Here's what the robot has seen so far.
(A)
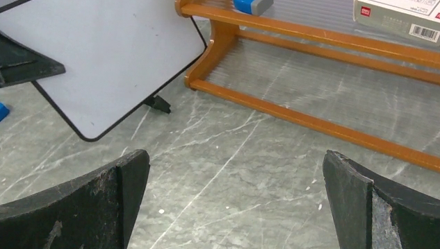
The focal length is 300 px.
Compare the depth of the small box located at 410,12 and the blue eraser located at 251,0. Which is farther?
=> The blue eraser
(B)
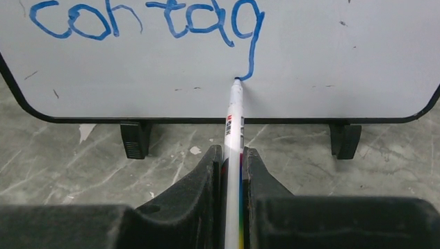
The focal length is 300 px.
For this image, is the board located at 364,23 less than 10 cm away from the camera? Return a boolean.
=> False
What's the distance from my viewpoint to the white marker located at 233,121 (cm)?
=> 16.2 cm
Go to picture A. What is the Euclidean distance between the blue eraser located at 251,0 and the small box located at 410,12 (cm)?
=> 21.1 cm
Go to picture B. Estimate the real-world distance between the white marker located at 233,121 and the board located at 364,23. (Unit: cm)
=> 9.8 cm
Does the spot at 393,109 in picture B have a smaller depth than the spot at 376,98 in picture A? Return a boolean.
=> True
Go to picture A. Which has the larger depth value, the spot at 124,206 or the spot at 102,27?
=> The spot at 102,27
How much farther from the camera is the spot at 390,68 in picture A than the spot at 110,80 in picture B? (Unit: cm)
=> 31.0 cm
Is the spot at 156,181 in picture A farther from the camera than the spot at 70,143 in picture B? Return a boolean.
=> True
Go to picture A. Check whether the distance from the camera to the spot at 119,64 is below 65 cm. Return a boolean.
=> True
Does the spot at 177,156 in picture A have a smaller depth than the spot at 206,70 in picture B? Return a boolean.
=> False
